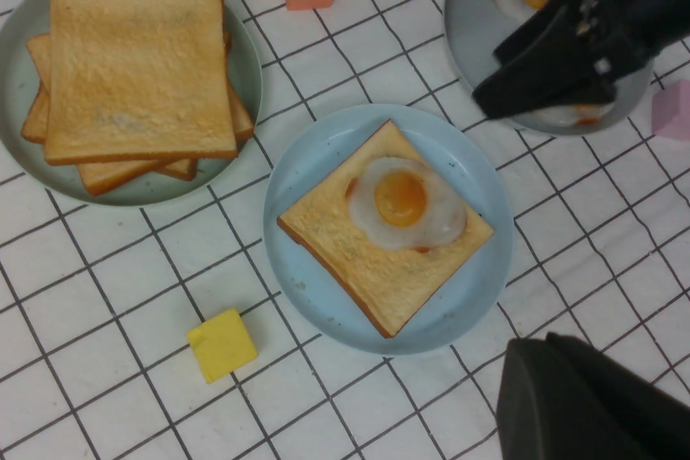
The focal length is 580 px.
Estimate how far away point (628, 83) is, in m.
0.493
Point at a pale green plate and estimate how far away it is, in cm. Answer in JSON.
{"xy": [11, 115], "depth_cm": 40.6}
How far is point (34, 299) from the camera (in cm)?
38.4
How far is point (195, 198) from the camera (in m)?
0.417
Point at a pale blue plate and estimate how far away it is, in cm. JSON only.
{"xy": [317, 159], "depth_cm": 43.9}
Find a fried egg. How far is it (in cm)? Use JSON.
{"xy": [403, 204], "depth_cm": 41.8}
